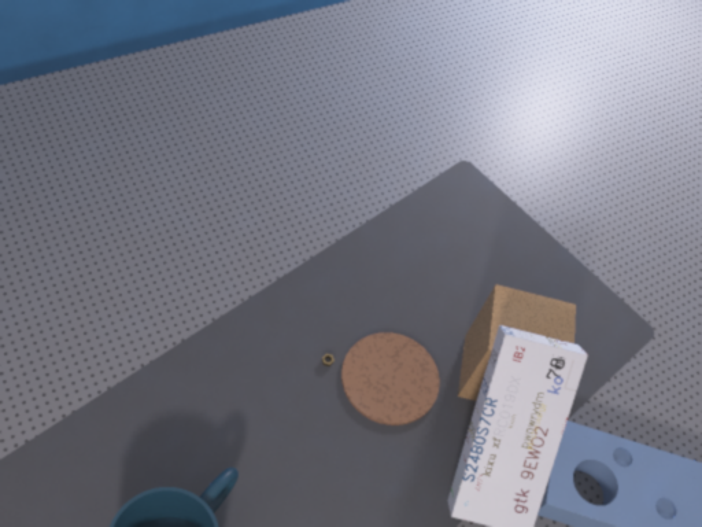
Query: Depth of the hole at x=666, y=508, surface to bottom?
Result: 0.004 metres
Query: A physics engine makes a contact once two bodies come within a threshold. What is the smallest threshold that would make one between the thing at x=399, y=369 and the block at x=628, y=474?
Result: 0.101 metres
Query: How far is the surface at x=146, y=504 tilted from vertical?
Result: 1°
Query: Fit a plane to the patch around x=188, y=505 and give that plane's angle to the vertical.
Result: 1°
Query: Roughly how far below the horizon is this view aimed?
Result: 56°
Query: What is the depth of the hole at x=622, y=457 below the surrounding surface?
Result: 0.004 metres
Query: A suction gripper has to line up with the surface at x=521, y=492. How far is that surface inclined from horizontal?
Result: 44°
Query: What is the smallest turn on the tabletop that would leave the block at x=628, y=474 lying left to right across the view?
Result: 15°
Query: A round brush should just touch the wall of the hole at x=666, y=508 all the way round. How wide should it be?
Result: 0.018 metres
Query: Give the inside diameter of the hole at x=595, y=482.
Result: 0.039 metres
